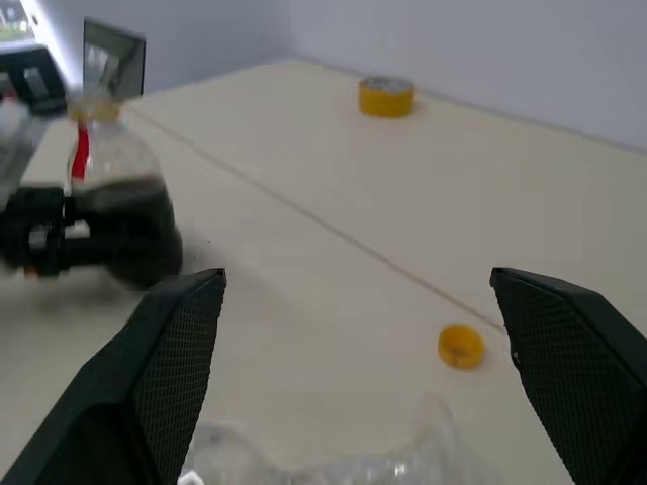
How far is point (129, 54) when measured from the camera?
83.4 centimetres

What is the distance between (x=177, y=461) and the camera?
7.1 cm

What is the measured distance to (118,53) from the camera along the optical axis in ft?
2.808

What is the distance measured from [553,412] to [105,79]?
106.8cm

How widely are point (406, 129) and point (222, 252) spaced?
333 millimetres

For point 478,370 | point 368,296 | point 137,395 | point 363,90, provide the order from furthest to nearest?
point 363,90, point 368,296, point 478,370, point 137,395

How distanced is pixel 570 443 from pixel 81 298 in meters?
0.335

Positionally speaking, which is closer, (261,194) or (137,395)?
(137,395)

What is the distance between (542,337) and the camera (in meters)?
0.081

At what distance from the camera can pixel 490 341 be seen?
27.5 centimetres

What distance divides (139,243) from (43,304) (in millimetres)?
100

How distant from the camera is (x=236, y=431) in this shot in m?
0.229

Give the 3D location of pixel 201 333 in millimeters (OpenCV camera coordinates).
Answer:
(-25, 19, 84)

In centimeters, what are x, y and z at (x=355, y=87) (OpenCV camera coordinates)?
(6.3, -27.3, 69.4)

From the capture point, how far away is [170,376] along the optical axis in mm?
68

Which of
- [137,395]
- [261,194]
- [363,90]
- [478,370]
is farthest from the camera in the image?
[363,90]

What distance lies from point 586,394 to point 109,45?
1058mm

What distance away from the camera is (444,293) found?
12.30 inches

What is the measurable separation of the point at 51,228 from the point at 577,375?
0.971ft

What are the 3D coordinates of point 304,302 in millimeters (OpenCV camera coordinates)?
(-11, 46, 309)

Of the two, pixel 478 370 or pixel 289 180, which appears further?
pixel 289 180

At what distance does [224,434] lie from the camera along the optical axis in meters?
0.228

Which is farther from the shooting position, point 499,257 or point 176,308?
point 499,257
